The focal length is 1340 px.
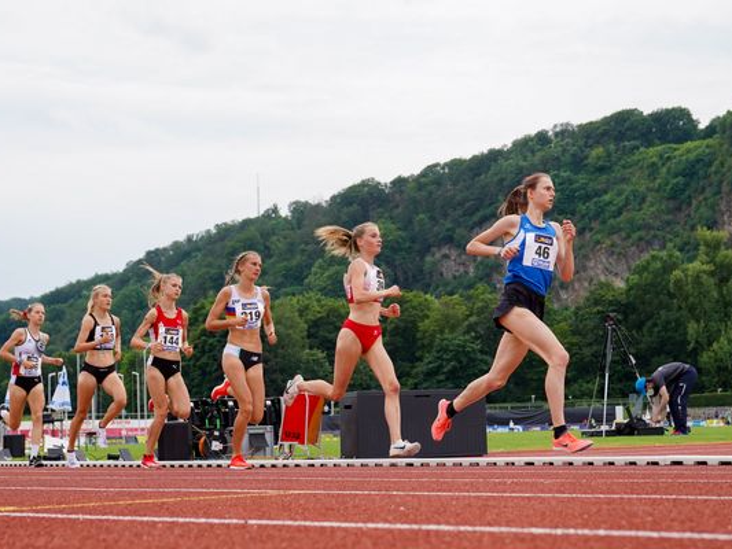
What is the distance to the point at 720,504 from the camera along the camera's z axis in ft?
21.9

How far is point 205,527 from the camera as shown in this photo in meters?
6.19

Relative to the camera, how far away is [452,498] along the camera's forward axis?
7611 mm

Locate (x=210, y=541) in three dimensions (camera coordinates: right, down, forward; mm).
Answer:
(-652, 1122, 5607)

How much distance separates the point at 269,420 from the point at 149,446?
4.91 meters

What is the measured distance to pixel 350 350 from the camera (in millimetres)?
14093

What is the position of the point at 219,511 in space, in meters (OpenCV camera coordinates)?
(-0.79, 1.27, 7.18)

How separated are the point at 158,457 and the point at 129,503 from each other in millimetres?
12154

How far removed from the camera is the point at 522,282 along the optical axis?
11.8 m

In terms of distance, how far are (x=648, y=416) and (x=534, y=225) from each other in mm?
22321

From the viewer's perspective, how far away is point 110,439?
61.8 m

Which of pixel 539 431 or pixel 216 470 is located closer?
pixel 216 470

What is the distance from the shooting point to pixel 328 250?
14.9 meters

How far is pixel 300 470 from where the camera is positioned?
1366 cm

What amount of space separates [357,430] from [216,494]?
9146mm

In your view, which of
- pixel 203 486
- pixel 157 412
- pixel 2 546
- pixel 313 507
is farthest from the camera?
pixel 157 412

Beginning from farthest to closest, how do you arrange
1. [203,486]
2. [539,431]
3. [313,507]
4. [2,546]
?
[539,431]
[203,486]
[313,507]
[2,546]

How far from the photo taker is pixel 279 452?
19.4 m

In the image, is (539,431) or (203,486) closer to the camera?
(203,486)

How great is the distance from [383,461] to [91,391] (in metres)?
5.00

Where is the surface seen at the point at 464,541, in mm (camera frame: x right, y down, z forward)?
(389, 1050, 5258)

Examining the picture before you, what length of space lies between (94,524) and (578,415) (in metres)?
51.0
